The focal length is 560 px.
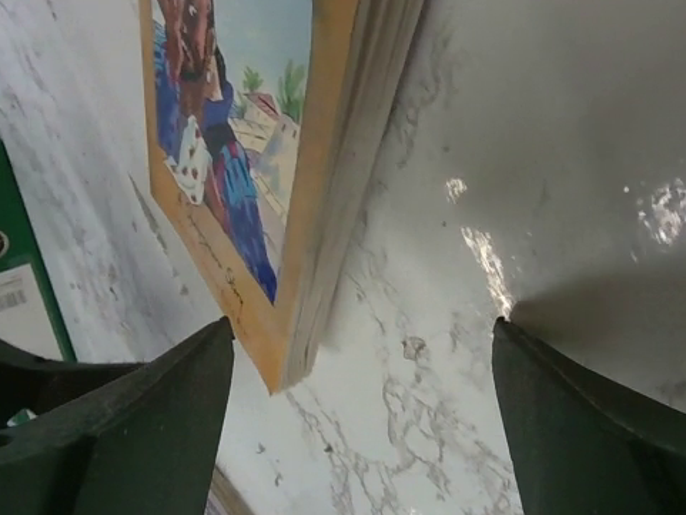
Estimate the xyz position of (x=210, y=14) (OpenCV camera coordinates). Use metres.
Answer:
(-0.040, -0.073, 0.169)

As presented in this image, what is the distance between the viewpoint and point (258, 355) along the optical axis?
21.0 cm

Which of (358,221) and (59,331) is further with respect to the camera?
(59,331)

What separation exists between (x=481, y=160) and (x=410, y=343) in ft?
0.233

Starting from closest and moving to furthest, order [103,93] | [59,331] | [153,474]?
1. [153,474]
2. [103,93]
3. [59,331]

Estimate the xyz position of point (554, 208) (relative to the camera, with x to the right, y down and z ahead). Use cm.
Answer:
(4.8, -1.1, 12.4)

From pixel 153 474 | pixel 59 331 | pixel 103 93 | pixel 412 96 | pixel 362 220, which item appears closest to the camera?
pixel 153 474

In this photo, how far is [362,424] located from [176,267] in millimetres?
139

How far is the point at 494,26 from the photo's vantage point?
118 mm

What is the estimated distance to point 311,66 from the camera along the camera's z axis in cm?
13.3

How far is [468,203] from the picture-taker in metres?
0.141

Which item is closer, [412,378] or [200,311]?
[412,378]

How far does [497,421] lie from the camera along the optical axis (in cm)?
16.5

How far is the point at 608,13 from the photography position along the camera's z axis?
0.329 feet

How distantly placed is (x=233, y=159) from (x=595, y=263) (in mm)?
117

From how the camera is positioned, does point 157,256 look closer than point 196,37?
No

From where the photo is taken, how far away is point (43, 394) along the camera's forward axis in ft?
1.065

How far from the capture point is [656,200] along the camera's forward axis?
107mm

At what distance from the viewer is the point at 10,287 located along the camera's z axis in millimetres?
530

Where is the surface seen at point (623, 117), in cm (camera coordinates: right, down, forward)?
(5.5, -2.7, 10.5)

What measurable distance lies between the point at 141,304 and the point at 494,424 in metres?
0.271

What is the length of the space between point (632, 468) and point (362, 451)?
0.564 ft

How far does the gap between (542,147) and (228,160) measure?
0.106 meters
